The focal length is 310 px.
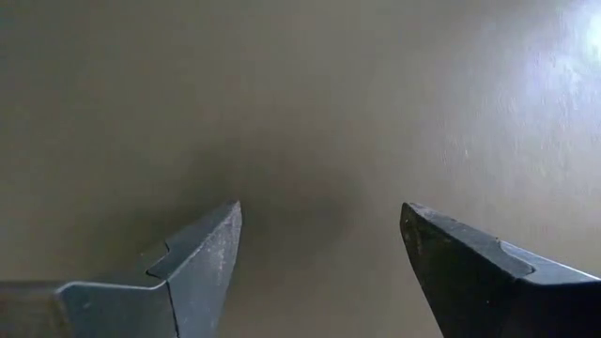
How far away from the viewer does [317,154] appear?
4.44 inches

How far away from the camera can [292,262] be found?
0.111 metres

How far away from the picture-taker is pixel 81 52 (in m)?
0.098

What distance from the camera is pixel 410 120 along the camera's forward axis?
0.394 ft

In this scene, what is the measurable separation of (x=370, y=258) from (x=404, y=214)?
24 millimetres

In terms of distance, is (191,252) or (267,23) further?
(267,23)

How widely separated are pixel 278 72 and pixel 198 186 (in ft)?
0.161

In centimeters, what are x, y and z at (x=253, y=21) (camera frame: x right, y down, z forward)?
(-1.7, -5.3, 10.8)

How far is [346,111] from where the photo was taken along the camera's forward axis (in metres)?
0.115

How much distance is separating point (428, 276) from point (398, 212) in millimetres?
33

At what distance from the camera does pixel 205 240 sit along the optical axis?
0.076m

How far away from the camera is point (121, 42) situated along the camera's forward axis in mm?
100

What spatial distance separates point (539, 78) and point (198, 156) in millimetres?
147

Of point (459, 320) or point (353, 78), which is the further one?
point (353, 78)

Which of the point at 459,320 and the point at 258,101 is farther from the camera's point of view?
the point at 258,101

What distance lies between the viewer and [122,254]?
0.100 meters

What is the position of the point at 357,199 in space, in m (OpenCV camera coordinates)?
(0.022, 0.011, 0.116)

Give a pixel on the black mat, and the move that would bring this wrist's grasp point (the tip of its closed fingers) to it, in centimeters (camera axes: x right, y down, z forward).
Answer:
[310, 103], offset (-0.7, -4.3, 0.3)
